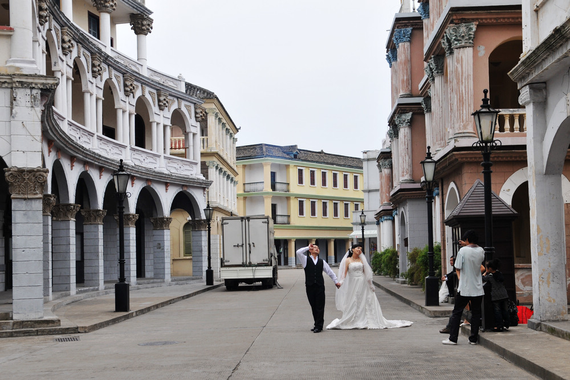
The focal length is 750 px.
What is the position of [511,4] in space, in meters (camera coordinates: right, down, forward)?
(6.09, -4.98, 20.19)

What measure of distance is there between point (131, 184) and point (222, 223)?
14.3 ft

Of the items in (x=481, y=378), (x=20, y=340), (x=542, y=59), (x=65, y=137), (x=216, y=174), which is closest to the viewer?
(x=481, y=378)

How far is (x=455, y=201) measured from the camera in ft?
72.6

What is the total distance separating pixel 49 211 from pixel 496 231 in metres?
12.5

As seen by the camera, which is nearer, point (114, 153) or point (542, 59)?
point (542, 59)

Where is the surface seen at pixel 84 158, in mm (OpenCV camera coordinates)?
(-7016, -1118, 26281)

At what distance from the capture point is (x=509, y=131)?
19703 millimetres

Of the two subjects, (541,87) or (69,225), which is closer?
(541,87)

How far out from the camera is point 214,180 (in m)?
49.5

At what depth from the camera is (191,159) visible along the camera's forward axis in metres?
39.5

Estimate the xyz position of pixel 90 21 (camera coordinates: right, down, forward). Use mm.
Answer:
(-8616, -7468, 33219)

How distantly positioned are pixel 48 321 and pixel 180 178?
21907mm

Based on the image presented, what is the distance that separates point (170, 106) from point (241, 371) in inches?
1128

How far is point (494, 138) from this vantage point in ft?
64.9

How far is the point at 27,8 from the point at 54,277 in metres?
10.6

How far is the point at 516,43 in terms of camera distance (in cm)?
2219

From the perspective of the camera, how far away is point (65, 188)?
24812 mm

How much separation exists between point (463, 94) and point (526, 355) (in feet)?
37.8

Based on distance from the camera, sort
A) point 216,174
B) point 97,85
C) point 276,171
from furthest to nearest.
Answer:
point 276,171 → point 216,174 → point 97,85

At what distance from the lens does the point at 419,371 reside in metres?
9.82

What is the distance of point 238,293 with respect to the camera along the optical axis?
1176 inches

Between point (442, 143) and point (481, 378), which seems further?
point (442, 143)
